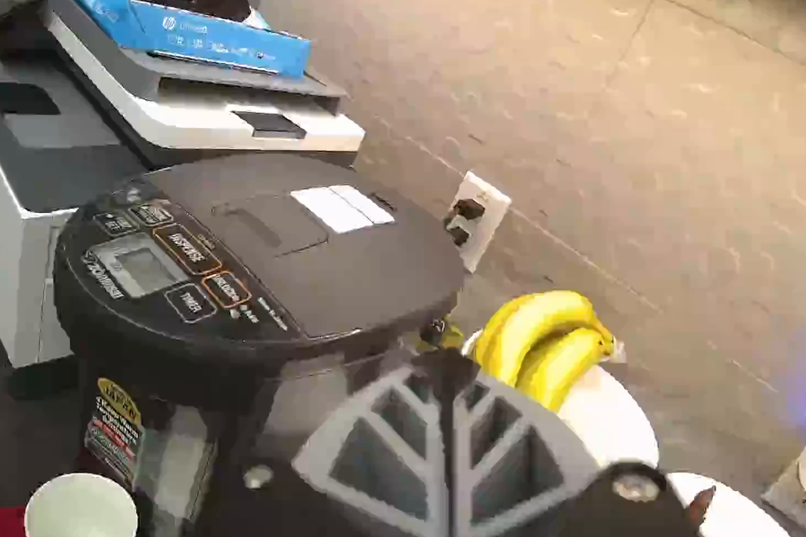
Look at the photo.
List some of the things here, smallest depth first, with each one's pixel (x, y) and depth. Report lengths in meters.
yellow banana: [551, 369], 0.515 m
yellow banana: [540, 316], 0.554 m

